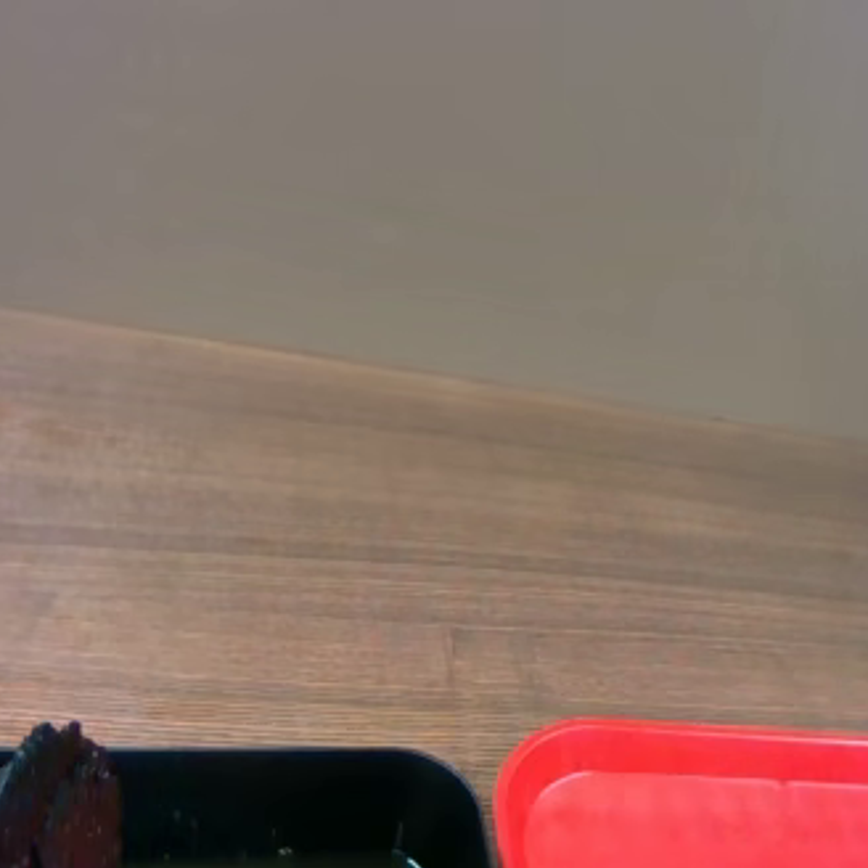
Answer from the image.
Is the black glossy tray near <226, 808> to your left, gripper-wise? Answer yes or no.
yes
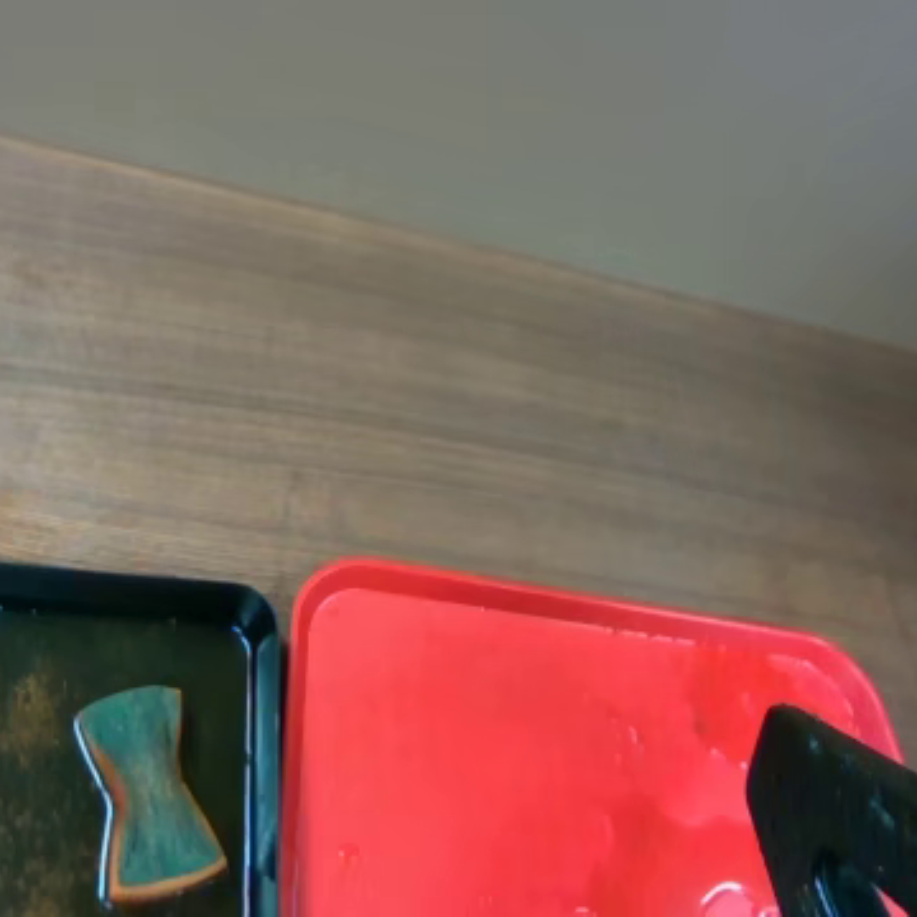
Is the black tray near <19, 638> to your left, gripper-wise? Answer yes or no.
yes
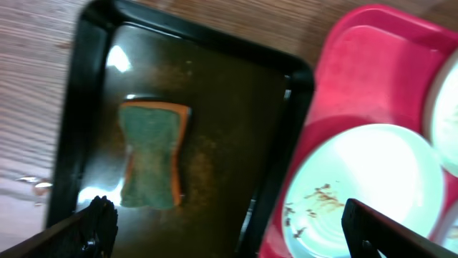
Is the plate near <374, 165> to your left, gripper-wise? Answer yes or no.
no
